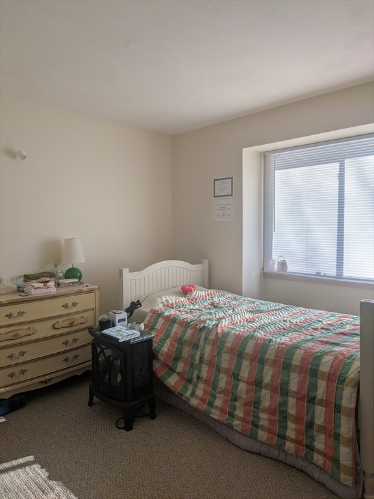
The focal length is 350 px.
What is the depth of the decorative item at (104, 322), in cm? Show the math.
Opposite edges: (102, 314), (102, 330)
Actual size ≈ 12.6 cm
Size in pixels = 330 − 314 = 16 px
Depth = focal length × actual size ÷ size in pixels = 350 × 12.6 ÷ 16 = 275.6 cm
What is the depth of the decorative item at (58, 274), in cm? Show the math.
Opposite edges: (54, 263), (59, 283)
Actual size ≈ 17.7 cm
Size in pixels = √((59 − 54)² + (283 − 263)²) = 21 px
Depth = focal length × actual size ÷ size in pixels = 350 × 17.7 ÷ 21 = 295.0 cm
